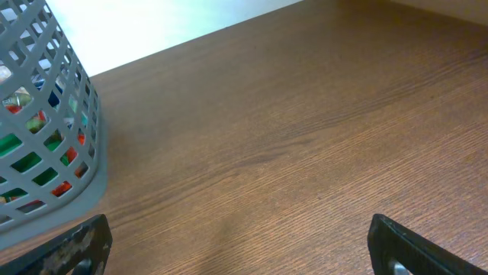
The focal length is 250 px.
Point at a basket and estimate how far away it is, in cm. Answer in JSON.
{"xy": [53, 145], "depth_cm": 23.4}
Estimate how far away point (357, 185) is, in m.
0.248
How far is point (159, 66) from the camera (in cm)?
51.8
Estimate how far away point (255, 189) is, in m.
0.266
